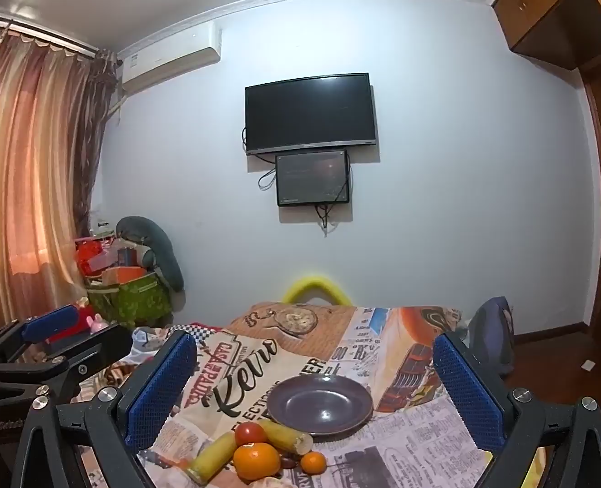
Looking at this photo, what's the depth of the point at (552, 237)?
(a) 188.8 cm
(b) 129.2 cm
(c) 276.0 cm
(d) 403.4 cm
b
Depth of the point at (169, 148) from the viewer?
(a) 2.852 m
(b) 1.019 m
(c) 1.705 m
c
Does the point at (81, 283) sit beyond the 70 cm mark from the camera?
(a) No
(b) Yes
b
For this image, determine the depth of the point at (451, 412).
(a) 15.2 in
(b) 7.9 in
a
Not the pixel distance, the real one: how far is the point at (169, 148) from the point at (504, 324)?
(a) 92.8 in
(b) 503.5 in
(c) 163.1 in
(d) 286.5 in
a
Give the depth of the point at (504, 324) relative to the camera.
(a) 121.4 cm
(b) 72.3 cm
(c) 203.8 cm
a
